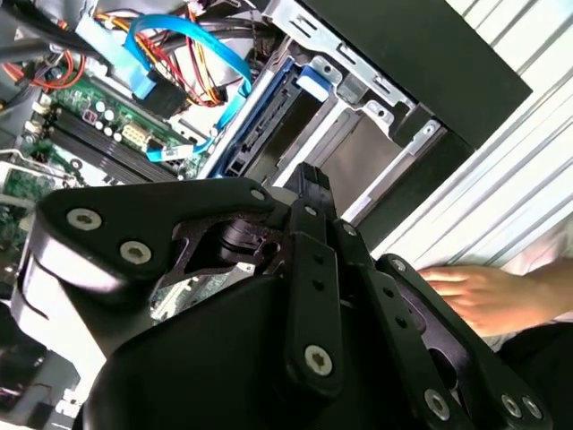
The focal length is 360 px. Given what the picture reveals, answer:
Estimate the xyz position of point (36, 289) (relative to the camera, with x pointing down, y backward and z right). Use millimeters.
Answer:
(16, -73, -52)

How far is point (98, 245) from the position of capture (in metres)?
0.068

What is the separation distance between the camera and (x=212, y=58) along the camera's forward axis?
12.14 inches

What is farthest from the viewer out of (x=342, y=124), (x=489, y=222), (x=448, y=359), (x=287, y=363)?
(x=489, y=222)

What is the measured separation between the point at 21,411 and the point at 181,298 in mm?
173

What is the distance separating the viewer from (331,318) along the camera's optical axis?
7.6 cm

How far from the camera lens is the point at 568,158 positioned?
0.364m

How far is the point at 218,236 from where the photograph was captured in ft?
0.363

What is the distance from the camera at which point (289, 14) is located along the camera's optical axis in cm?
15.1

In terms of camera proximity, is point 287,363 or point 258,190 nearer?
point 287,363

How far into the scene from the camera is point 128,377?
55 mm

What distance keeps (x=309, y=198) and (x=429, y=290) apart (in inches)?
2.16

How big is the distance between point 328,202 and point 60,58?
0.275 meters

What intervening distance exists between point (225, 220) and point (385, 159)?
0.515 ft

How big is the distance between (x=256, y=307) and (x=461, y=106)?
144 millimetres

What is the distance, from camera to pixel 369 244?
0.668ft

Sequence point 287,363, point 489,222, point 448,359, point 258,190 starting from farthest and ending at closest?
point 489,222 > point 258,190 > point 448,359 > point 287,363

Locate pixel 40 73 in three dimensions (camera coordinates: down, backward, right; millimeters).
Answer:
(-113, -283, -198)

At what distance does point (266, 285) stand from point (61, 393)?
0.363m

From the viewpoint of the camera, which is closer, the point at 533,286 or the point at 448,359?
the point at 448,359

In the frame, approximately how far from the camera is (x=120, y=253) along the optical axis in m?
0.069

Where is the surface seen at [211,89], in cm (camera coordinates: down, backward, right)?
(-9.3, -26.5, -5.5)

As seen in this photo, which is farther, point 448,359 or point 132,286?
point 448,359
